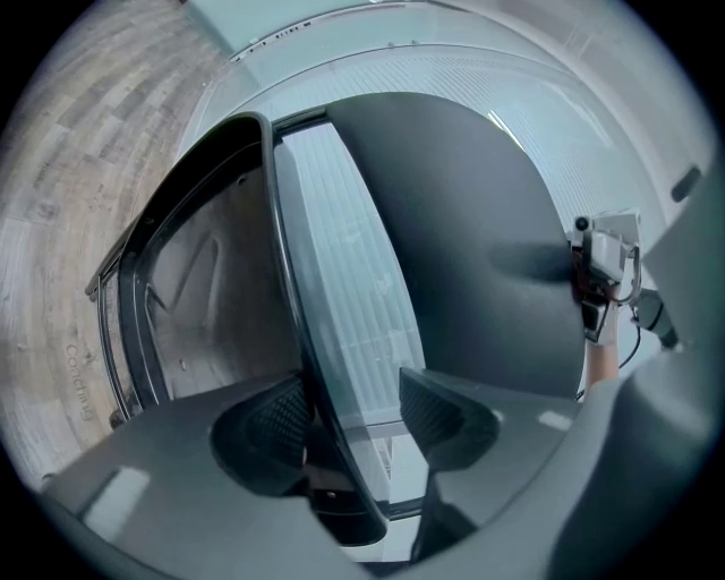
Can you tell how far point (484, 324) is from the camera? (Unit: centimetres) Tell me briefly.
The range from the camera to point (484, 324) is 22.2 centimetres.
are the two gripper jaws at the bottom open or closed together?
open, with a gap between
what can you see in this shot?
two gripper jaws, a big dark smooth panel, a black-framed piece with a shiny dark surface, a pale ridged surface, a wood-look floor, and a small device with a cable on the right.
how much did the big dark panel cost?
can't tell from the photo
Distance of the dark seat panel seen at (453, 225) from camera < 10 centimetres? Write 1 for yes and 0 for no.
0
